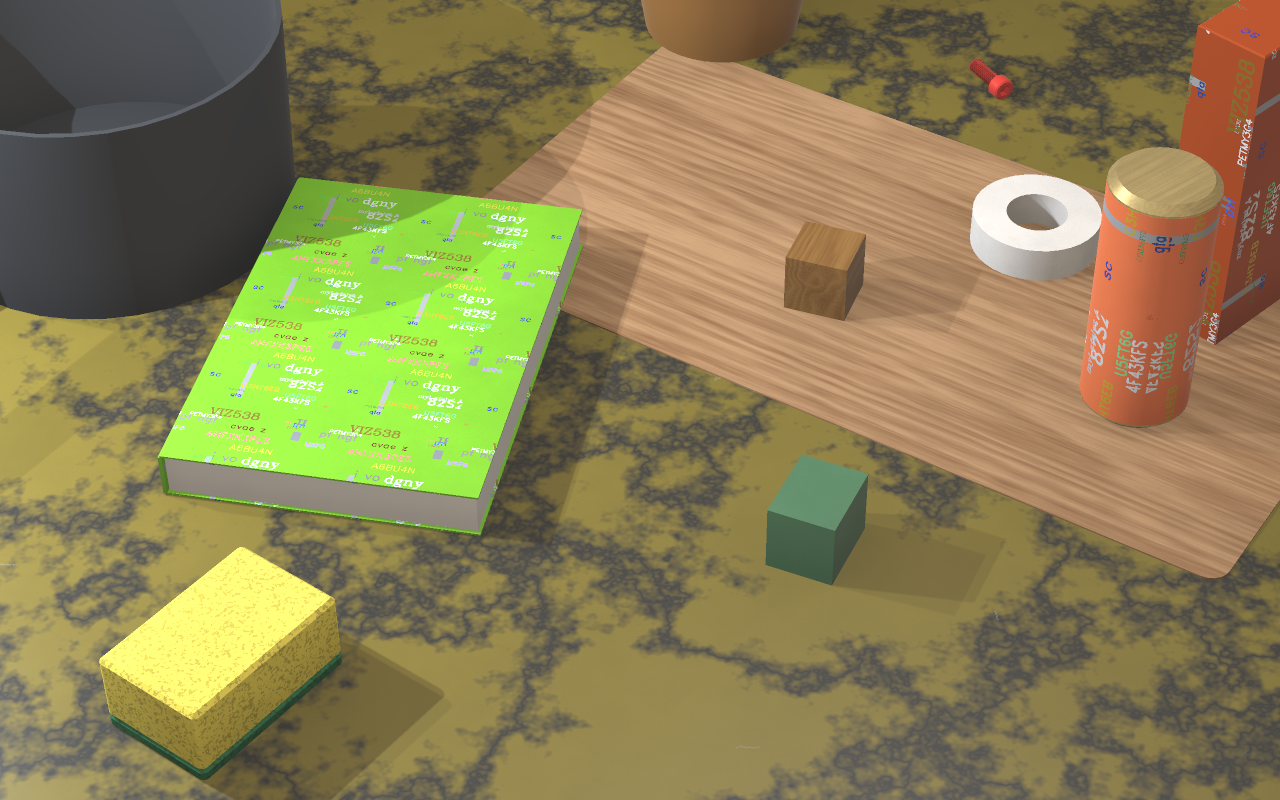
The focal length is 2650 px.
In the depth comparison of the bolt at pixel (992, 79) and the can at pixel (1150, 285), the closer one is the can.
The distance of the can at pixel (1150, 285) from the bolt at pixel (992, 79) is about 1.0 ft.
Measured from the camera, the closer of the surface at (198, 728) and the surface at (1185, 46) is the surface at (198, 728).
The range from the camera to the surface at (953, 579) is 4.0 ft.
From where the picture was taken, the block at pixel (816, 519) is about 3.9 ft away.
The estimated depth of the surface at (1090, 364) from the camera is 4.2 ft.
